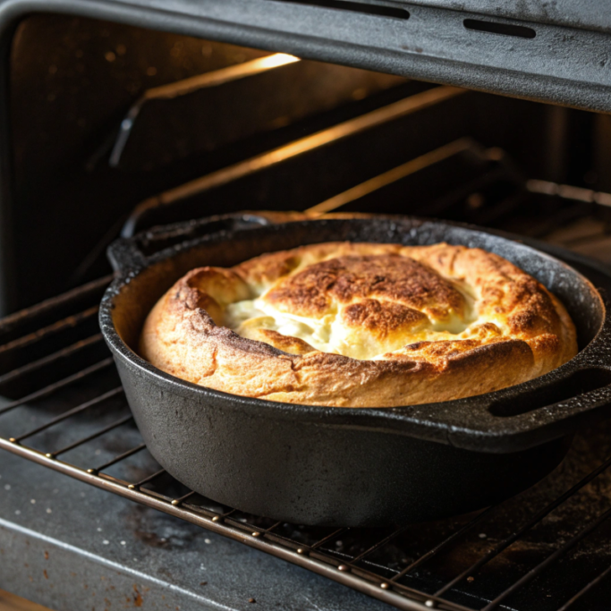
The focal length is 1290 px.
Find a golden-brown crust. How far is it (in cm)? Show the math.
Pixel: (375, 316)
Endpoints: (144, 327), (569, 323)
Size in pixels = √((569 - 144)² + (327 - 323)²) = 425 px
Real size ≈ 23.6 cm
Distance = focal length × real size / size in pixels = 1290 × 23.6 / 425 = 71.6 cm
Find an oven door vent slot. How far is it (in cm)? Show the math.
Pixel: (499, 29)
Endpoints: (462, 23), (535, 34)
Size in pixels = √((535 - 462)² + (34 - 23)²) = 74 px
Real size ≈ 4.1 cm
Distance = focal length × real size / size in pixels = 1290 × 4.1 / 74 = 71.5 cm
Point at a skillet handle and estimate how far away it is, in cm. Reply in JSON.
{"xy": [569, 394], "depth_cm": 64.7}
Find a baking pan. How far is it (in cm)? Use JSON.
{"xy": [356, 439], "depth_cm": 63.3}
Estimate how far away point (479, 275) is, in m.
0.78
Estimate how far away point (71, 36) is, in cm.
87.5
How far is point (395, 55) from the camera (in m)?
0.68
